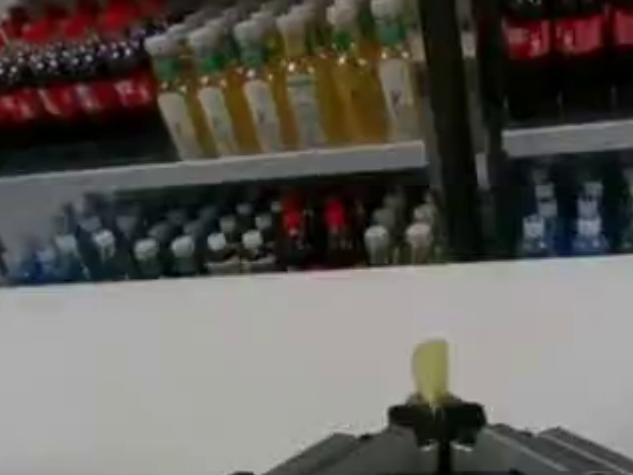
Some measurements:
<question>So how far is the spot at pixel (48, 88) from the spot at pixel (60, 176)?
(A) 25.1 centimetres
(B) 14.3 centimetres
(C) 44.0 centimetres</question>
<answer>B</answer>
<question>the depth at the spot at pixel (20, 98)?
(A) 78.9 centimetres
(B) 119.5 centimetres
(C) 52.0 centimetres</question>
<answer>B</answer>
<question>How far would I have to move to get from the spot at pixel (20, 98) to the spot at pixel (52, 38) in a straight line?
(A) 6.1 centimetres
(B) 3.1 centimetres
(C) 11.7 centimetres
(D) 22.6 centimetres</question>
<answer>C</answer>
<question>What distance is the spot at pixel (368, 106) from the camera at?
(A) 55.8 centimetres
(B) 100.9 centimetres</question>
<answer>B</answer>
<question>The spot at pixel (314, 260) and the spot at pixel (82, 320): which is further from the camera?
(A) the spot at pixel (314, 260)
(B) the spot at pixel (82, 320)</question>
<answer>A</answer>
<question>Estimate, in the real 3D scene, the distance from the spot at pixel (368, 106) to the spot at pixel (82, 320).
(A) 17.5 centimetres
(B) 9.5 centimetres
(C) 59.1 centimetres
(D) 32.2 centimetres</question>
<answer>C</answer>
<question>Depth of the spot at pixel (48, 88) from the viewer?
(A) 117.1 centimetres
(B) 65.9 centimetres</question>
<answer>A</answer>
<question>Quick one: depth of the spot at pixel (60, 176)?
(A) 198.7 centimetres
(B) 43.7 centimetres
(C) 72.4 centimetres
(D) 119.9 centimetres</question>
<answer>D</answer>
